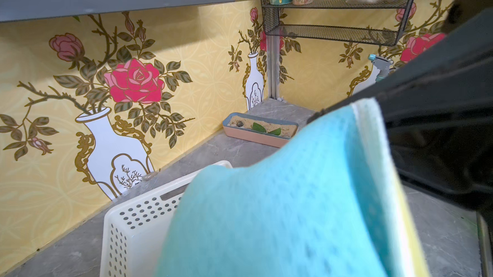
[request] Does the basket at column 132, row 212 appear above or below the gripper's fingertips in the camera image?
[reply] In the camera image, the basket at column 132, row 212 is above the gripper's fingertips.
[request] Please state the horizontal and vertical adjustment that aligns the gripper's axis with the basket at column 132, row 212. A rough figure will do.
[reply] Move 0.27 metres left and 0.21 metres down.
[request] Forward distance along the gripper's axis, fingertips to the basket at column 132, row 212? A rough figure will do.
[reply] Estimated 0.22 metres.
